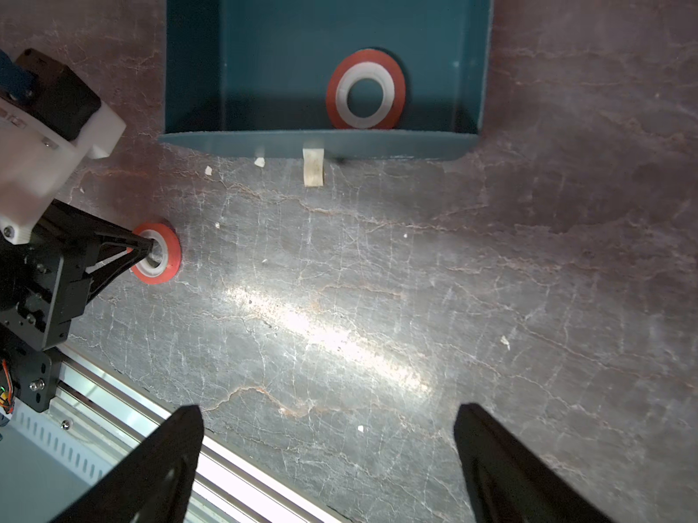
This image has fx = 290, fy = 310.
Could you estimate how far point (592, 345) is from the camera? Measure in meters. 0.206 meters.
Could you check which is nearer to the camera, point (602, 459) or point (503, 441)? Point (503, 441).
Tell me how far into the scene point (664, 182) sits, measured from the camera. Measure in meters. 0.189 meters.
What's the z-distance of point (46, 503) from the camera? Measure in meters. 0.317 meters.
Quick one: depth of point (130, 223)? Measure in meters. 0.259 meters.
